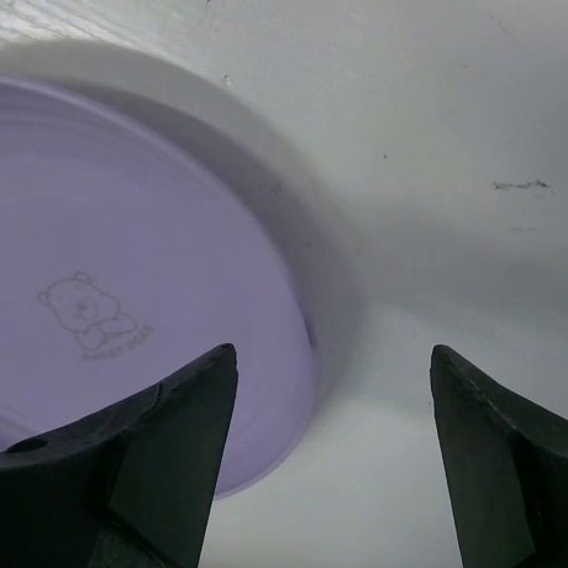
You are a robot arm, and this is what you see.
Lateral shift needed to align the end effector with the lilac plate at pixel column 104, row 262? Left: 8.8 centimetres.
